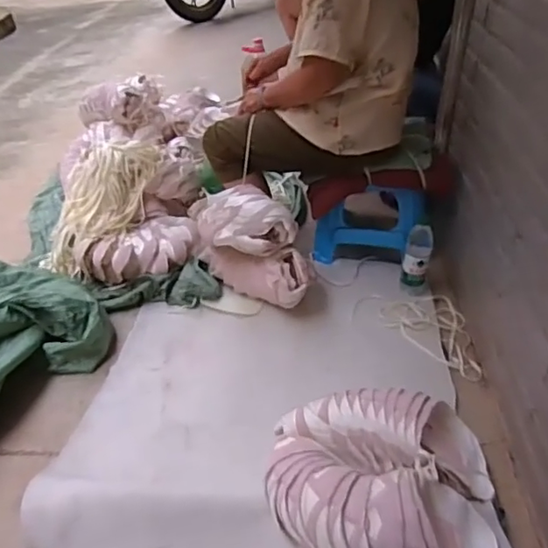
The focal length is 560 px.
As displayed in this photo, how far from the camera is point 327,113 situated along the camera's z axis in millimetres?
1356

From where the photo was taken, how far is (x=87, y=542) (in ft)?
3.082

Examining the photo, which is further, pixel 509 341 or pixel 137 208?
pixel 137 208

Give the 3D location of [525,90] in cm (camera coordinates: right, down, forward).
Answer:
(47.4, -34.5, 107.4)

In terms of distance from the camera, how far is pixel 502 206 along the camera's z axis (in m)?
1.193

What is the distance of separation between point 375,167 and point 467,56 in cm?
38.3

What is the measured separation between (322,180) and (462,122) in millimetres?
430

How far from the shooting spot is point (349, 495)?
2.741ft

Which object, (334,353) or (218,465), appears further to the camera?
(334,353)

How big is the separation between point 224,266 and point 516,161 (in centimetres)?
76.0

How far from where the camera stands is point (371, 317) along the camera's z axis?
140.5cm

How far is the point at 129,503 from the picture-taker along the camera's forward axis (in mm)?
1000

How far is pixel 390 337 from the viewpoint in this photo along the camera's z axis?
52.81 inches

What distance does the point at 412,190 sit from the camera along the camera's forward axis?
4.870ft

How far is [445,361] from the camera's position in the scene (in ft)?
4.254

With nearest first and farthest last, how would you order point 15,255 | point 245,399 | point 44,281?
point 245,399, point 44,281, point 15,255

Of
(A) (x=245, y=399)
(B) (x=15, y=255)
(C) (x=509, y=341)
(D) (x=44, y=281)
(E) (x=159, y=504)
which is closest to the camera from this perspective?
(E) (x=159, y=504)

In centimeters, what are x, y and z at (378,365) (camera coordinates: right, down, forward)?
(23.4, 20.5, 126.2)

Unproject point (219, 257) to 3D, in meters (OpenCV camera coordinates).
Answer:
(-0.149, -0.043, 1.519)

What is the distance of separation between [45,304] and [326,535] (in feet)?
2.811

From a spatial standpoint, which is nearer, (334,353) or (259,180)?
(334,353)

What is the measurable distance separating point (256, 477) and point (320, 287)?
59.5 cm

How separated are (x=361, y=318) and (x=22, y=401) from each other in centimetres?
82.0
